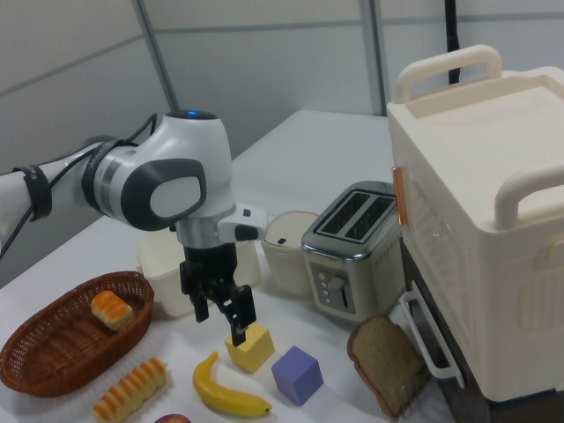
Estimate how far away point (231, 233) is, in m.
0.72
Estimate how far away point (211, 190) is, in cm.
69.7
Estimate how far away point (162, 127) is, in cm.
66.4
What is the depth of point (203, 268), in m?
0.75
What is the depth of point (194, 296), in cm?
83.5
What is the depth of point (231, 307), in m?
0.78
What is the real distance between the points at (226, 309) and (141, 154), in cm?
26.6
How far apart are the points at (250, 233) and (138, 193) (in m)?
0.17
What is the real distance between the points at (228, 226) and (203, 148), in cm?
11.4
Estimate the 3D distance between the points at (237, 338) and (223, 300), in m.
0.07
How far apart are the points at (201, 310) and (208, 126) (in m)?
0.33
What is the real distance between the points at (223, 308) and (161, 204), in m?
0.21
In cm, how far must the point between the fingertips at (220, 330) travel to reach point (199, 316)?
4.5
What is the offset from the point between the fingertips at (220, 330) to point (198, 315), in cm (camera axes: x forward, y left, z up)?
1.7, 3.7, 2.1
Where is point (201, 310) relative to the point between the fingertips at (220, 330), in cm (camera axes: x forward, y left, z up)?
1.9, 3.3, 2.8
